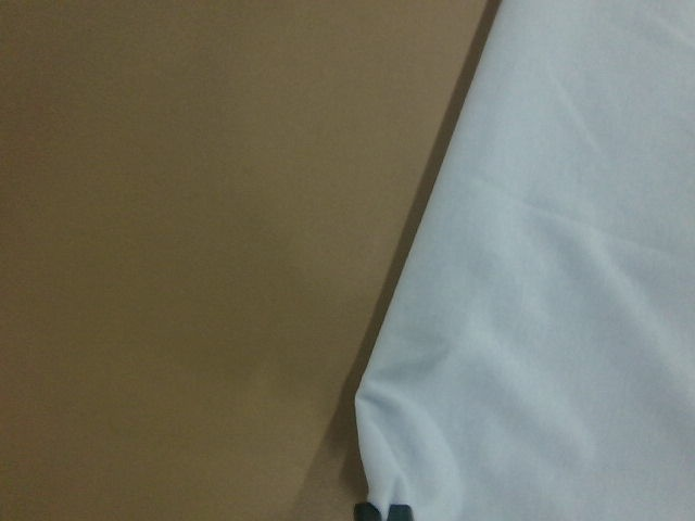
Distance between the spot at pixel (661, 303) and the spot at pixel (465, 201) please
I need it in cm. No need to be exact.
9 cm
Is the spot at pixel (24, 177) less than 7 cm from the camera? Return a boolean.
false
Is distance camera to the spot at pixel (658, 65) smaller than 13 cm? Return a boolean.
false
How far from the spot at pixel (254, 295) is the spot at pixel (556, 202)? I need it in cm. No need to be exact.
12 cm
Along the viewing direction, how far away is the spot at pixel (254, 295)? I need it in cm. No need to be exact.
18 cm
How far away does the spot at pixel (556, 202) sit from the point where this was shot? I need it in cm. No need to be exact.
20 cm
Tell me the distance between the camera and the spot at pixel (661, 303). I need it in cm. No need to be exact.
20 cm
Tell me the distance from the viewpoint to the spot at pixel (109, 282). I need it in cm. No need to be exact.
18 cm
